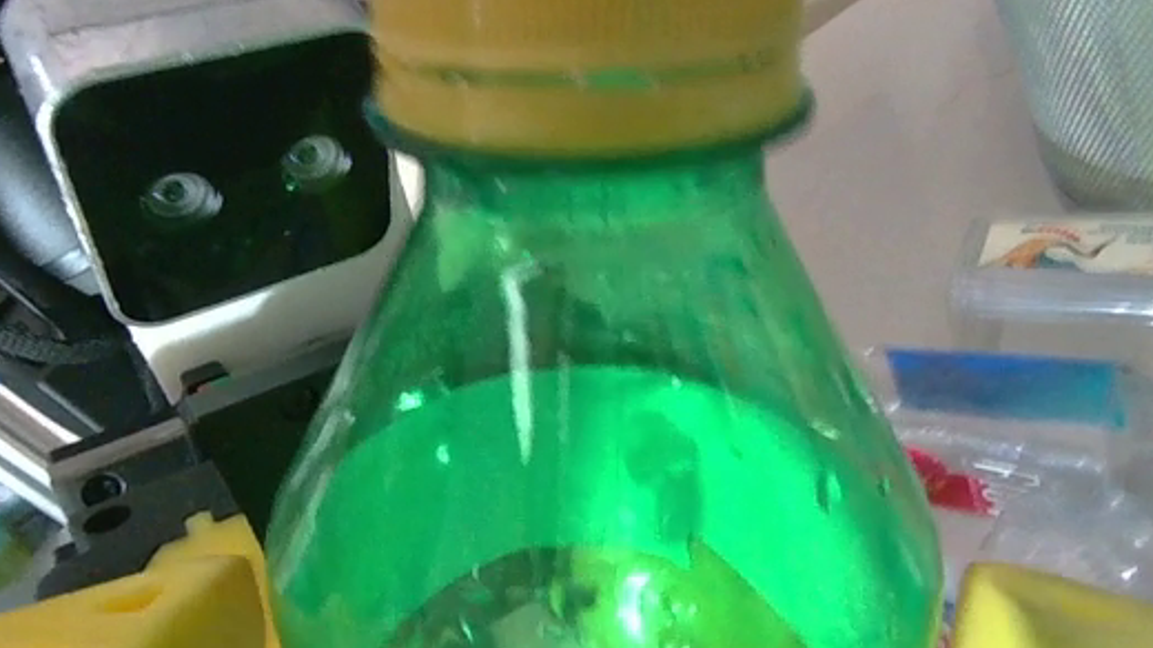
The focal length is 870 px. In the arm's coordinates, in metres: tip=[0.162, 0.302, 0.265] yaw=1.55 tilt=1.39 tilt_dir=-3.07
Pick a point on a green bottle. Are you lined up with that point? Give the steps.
Green bottle: at (604, 553)
Where the gripper would land if lowered vertically: (609, 604)
Gap right in the image ~ 0.012 m
Gap up in the image ~ -0.014 m, after correcting for the viewing angle (in raw pixels, the point is above the landing spot)
Image right, in the arm's axes = (cos(yaw), sin(yaw)) = (cos(1.55), sin(1.55)) = (0.021, 1.000)
Image up, in the arm's axes = (-sin(yaw), cos(yaw)) = (-1.000, 0.021)
Move = gap right * image right + gap up * image up = 0.012 * (0.021, 1.000) + (-0.014) * (-1.000, 0.021) = (0.014, 0.012) m
New position = tip + move = (0.162, 0.302) + (0.014, 0.012) = (0.176, 0.314) m
Length of the move = sqrt(0.014**2 + 0.012**2) = 0.018 m
Lined up (within 0.02 m)? 0.018 < 0.02, so yes
